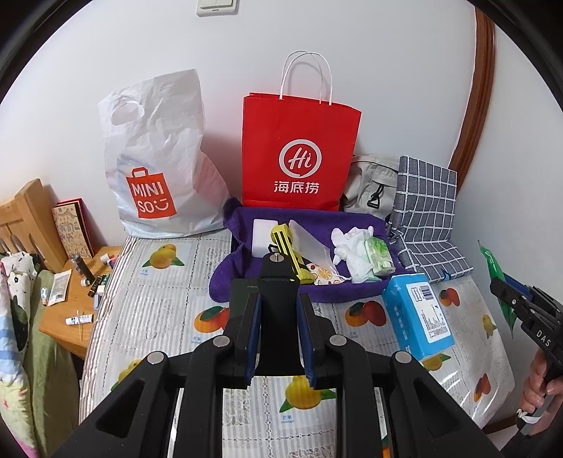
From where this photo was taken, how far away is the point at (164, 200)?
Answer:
Roughly 33.0 centimetres.
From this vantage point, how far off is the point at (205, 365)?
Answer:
Roughly 6.2 centimetres.
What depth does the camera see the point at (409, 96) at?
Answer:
Roughly 40.8 centimetres.
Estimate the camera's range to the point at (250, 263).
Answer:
Roughly 39.1 centimetres.
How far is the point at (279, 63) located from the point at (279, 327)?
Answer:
Roughly 50.2 centimetres.
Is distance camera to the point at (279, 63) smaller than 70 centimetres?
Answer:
Yes.
